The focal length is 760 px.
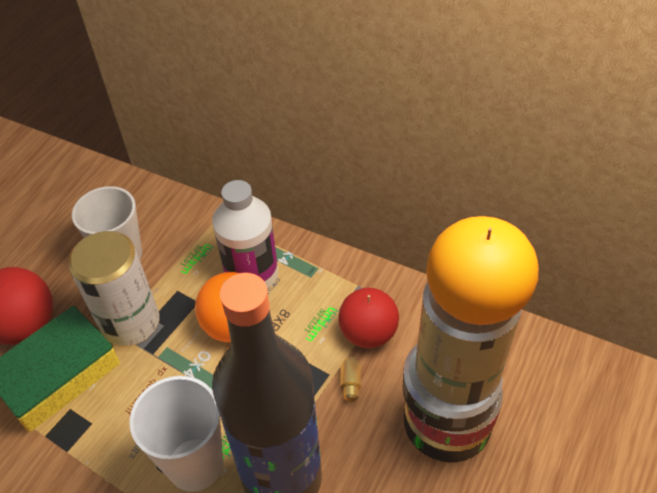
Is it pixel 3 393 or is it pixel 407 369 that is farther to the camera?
pixel 3 393

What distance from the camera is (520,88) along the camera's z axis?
101.7 cm

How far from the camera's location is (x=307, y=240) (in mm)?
894

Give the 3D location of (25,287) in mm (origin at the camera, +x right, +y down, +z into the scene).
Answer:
(-315, 42, 776)

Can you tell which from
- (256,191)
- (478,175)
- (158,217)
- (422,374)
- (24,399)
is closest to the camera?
(422,374)

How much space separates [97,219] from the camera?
86.6 cm

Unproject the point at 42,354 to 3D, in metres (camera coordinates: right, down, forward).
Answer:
(-0.292, 0.110, 0.762)

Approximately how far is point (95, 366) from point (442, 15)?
614 millimetres

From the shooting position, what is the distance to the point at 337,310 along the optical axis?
82.9 centimetres

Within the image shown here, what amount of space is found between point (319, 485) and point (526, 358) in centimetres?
25.3

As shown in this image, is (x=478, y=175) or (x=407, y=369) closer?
(x=407, y=369)

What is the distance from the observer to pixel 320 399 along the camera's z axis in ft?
2.502

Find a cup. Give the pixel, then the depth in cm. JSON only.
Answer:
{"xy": [108, 214], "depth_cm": 87.1}

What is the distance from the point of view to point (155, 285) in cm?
85.8

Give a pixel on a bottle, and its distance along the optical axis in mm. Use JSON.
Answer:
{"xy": [245, 233], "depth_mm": 772}

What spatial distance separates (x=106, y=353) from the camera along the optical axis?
2.509ft

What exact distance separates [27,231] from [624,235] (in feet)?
2.710

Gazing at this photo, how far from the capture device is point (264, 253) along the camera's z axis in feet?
2.639

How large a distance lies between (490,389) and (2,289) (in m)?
0.495
